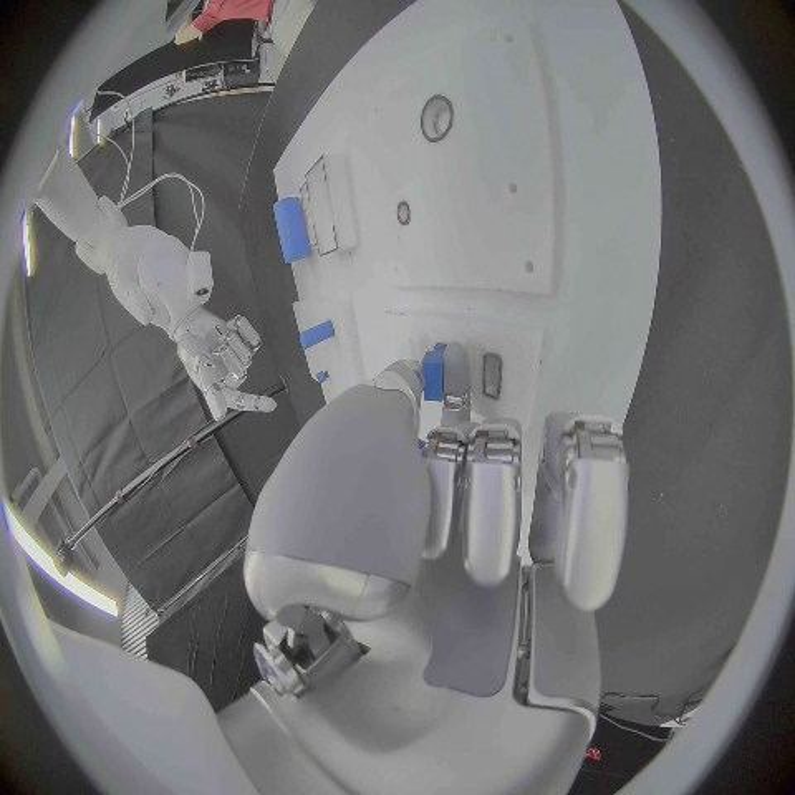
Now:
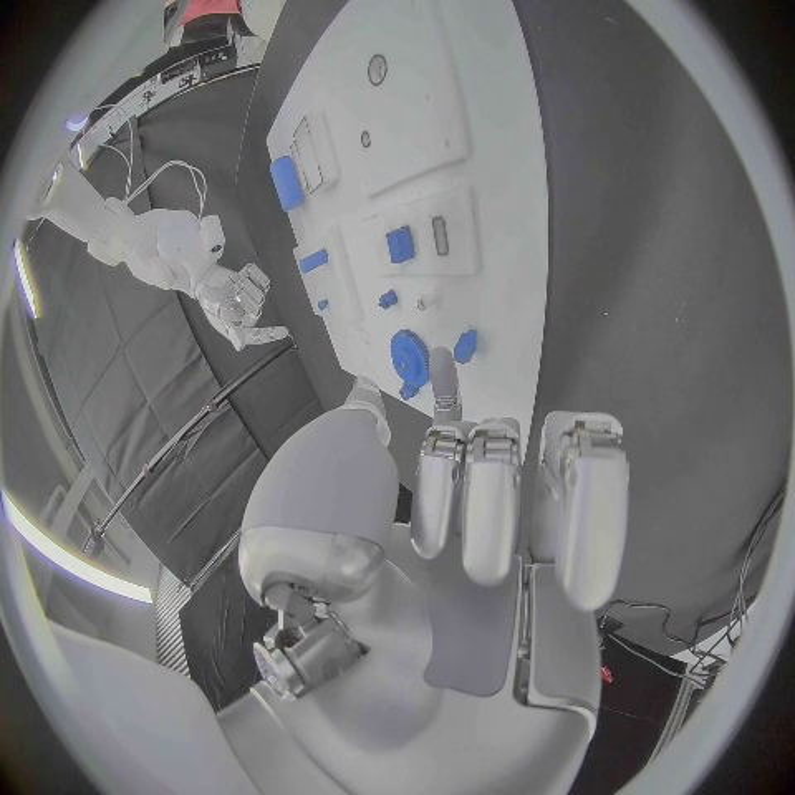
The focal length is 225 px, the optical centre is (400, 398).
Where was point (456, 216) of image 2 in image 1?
[519, 362]
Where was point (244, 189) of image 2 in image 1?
[247, 217]
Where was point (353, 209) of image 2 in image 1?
[372, 290]
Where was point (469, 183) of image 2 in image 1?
[544, 324]
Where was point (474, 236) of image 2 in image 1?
[536, 389]
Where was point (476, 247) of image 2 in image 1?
[534, 402]
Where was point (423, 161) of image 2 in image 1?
[487, 275]
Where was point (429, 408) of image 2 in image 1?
hidden
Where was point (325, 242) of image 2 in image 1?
[332, 313]
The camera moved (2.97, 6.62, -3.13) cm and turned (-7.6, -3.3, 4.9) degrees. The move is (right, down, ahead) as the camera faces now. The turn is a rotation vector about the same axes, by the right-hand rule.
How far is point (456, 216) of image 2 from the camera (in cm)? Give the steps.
Match in image 1: (519, 362)
Lens distortion: too large to triangulate
Depth ≈ 13.5 cm
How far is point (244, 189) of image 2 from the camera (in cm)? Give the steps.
Match in image 1: (247, 217)
Lens distortion: too large to triangulate
Depth ≈ 42.3 cm
